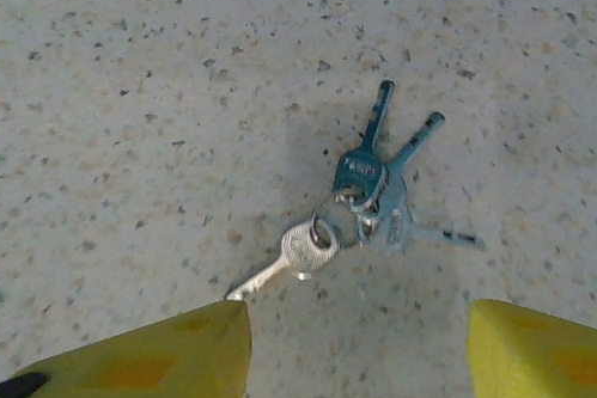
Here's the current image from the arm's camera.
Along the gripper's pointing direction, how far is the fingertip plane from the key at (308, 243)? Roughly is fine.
Roughly 4 centimeters
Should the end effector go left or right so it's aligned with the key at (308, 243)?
Left
